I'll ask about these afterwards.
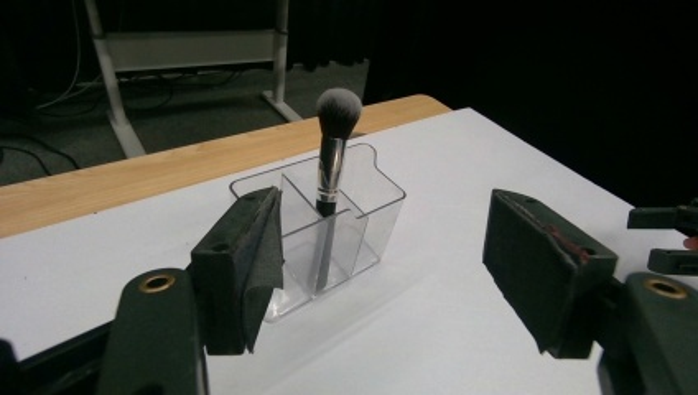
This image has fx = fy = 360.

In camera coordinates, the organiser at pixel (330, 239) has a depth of 25 centimeters.
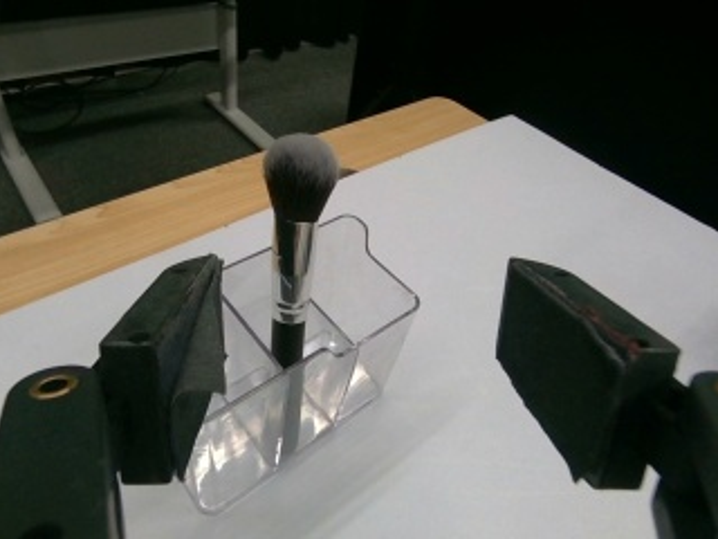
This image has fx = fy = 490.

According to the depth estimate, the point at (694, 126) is 68 centimeters from the camera.
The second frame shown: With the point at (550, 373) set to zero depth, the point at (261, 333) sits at 18 centimeters.
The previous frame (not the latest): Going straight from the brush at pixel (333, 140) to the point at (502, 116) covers 80 centimeters.
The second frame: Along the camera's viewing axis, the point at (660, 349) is 7 centimeters out.
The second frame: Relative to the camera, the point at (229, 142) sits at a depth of 167 centimeters.
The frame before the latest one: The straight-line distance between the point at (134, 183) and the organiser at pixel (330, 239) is 27 centimeters.
